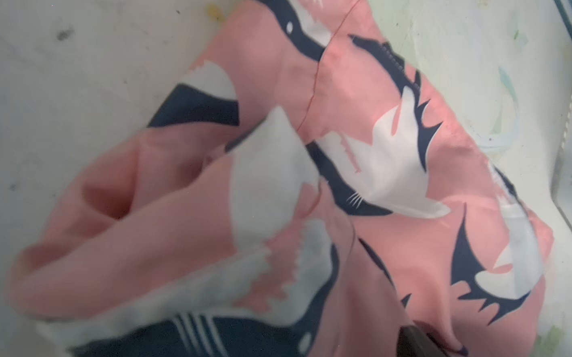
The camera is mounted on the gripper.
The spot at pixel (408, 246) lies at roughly 0.15m from the camera.
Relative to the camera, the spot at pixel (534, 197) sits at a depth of 0.27m.
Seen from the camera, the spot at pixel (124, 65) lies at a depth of 0.11m.
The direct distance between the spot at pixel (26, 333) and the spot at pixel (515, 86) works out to 0.39m.
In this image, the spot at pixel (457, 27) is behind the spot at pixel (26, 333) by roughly 0.11m.
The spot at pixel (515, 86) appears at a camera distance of 0.26m.
